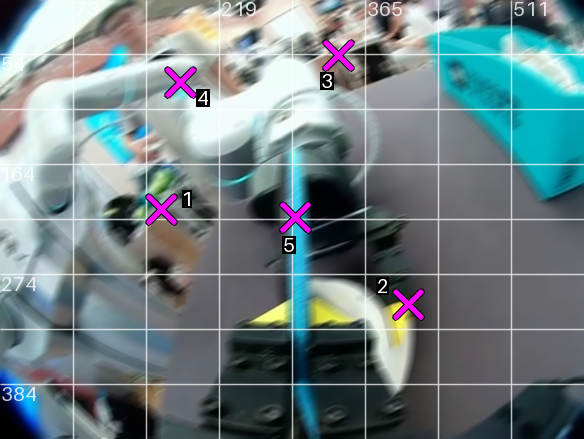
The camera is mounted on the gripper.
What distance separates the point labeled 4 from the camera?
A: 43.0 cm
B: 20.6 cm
A
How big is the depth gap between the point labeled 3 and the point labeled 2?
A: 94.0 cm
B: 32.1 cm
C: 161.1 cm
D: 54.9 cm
C
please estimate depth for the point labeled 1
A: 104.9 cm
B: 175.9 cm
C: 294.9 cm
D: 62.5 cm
B
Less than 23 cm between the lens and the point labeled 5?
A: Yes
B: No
A
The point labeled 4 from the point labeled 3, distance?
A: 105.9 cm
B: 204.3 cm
B
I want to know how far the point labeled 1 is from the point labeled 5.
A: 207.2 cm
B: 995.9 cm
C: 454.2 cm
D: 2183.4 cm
A
